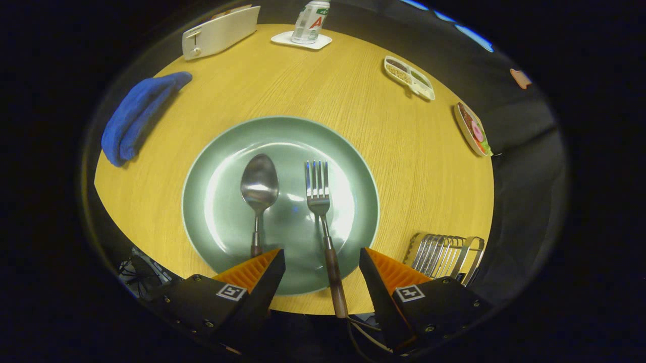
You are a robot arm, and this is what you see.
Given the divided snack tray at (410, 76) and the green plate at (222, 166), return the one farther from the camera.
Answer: The divided snack tray, it's more distant.
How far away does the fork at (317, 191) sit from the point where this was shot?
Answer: Its depth is about 168 mm.
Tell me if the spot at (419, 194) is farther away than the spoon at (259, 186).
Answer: Yes
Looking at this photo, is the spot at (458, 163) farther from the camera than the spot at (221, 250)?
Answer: Yes
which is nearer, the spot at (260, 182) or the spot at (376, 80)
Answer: Should be the spot at (260, 182).
